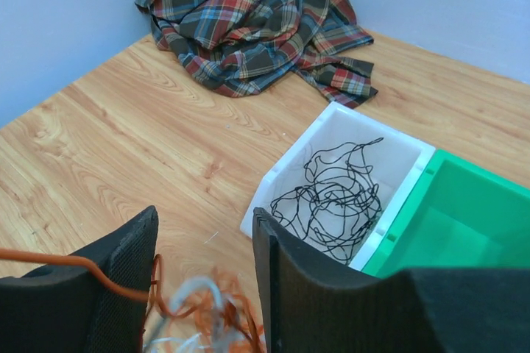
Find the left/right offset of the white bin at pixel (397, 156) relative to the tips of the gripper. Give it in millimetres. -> right by 202
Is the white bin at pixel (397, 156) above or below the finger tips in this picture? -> above
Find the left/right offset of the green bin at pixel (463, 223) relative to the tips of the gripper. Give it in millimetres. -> right by 281
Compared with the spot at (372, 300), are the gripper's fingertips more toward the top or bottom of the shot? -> top
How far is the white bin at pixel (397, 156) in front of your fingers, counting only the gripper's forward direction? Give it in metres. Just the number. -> 0.158
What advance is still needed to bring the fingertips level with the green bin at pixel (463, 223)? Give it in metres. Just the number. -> 0.106
